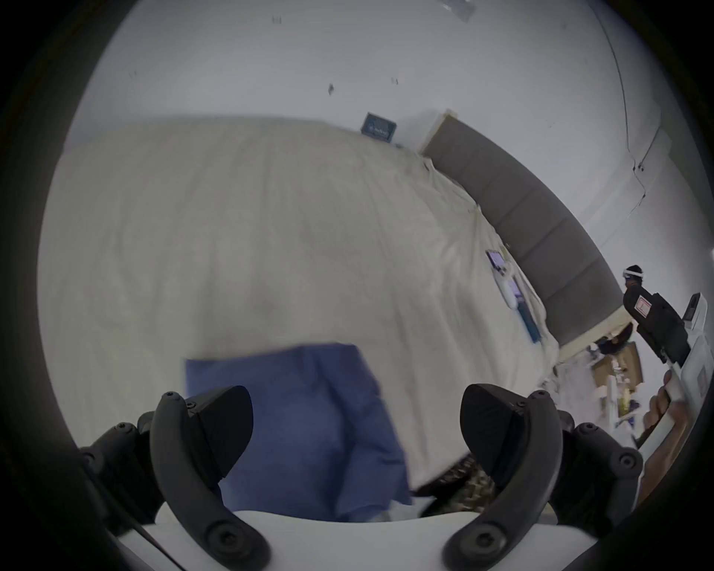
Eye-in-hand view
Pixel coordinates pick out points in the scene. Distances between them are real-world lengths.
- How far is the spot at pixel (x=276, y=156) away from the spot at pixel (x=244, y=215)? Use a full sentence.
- Between the spot at pixel (x=276, y=156) and the spot at pixel (x=244, y=215), the distance is 258 mm.
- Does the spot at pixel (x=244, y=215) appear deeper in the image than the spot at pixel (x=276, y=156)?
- Nope.
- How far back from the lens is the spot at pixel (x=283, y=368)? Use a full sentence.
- The spot at pixel (x=283, y=368) lies at roughly 218 mm from the camera.
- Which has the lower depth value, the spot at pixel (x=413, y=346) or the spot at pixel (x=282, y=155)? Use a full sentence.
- The spot at pixel (x=413, y=346) and the spot at pixel (x=282, y=155) differ in depth, and the closer of them is the spot at pixel (x=413, y=346).
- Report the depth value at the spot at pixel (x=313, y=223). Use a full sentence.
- Relative to the camera, the spot at pixel (x=313, y=223) sits at a depth of 364 mm.
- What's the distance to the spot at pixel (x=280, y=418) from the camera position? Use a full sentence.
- The photo places the spot at pixel (x=280, y=418) at a depth of 186 mm.
